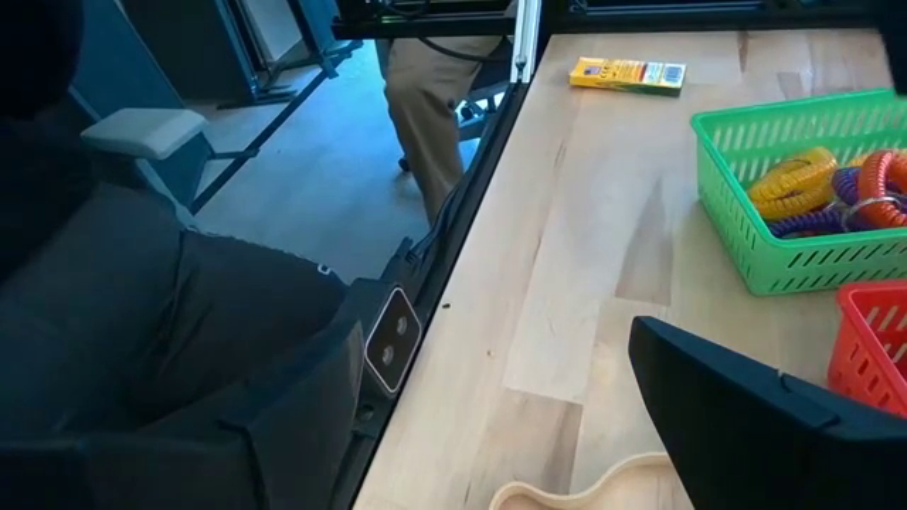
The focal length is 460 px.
**Splitting the photo down the middle, which half would be wrong to throw away if the part of the green basket at (852, 122) is needed, left or right?**
right

**Facing the same way as the lens, would the red basket at (868, 367) be off to your left or right?**
right

**Starting from the middle of the photo, should the arm slide left or right to touch the red basket at (868, 367)?**
right

